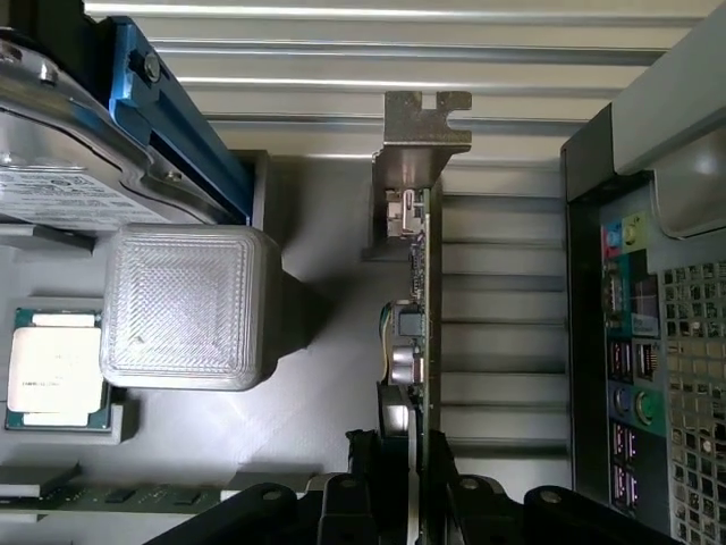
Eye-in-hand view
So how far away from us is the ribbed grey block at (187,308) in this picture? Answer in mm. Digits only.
74
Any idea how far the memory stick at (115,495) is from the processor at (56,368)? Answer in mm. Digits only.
62
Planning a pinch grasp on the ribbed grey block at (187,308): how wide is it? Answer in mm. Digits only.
30
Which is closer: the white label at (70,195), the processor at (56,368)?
white label
